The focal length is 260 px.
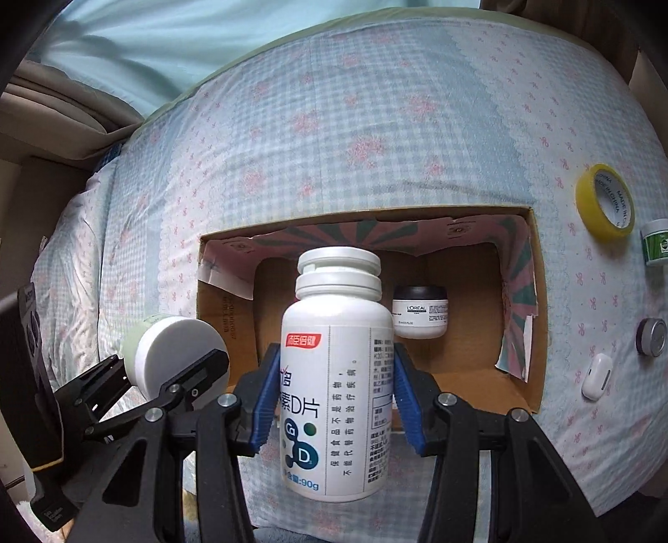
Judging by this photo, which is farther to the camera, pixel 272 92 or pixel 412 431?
pixel 272 92

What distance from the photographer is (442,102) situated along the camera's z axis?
248 millimetres

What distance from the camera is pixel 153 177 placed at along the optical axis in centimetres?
44.1

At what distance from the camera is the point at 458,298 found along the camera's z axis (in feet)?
0.786

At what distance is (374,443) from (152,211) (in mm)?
564

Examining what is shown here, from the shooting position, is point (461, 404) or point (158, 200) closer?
point (461, 404)

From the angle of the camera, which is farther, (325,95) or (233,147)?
(233,147)

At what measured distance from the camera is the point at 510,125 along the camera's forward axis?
217 millimetres

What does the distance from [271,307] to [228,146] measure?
0.284 meters

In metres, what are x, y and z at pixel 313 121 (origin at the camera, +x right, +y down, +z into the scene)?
(-0.028, -0.227, 0.308)

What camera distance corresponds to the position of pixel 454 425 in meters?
0.062

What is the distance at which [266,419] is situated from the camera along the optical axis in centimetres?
7.6

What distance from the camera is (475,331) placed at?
23.2 centimetres

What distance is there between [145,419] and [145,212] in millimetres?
552

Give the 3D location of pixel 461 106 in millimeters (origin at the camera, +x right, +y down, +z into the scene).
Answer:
(164, -227, 239)

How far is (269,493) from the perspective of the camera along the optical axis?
29.0cm

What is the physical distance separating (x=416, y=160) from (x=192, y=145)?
1.380ft

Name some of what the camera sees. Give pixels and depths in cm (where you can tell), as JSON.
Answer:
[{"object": "black lid", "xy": [420, 292], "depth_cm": 21.3}, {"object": "round metal tin", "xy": [651, 336]}, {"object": "white earbud case", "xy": [597, 376]}, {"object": "yellow tape roll", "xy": [605, 206]}, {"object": "tall white plastic vitamin bottle", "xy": [334, 376], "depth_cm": 8.6}, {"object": "open cardboard box", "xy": [538, 334], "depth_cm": 14.1}]
